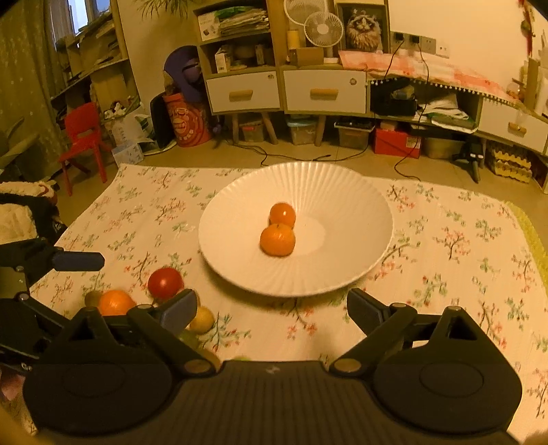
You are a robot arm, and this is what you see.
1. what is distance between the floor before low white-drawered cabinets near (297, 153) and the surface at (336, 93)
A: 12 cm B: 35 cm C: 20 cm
B
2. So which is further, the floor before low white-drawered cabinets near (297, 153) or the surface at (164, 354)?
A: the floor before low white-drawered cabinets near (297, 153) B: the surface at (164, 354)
A
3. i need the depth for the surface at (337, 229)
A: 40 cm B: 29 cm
B
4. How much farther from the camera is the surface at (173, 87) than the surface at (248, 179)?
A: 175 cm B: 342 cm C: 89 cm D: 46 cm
C
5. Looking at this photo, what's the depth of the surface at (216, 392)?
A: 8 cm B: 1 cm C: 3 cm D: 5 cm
D
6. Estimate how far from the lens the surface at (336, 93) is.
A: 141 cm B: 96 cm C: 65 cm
B
